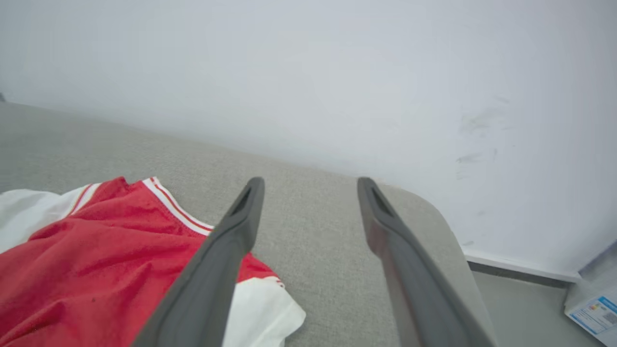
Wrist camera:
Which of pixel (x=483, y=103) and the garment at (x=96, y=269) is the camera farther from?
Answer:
pixel (x=483, y=103)
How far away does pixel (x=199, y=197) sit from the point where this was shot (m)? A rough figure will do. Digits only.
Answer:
0.33
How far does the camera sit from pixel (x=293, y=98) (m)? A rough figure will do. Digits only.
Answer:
0.55
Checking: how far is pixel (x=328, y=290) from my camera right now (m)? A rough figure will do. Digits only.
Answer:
0.25
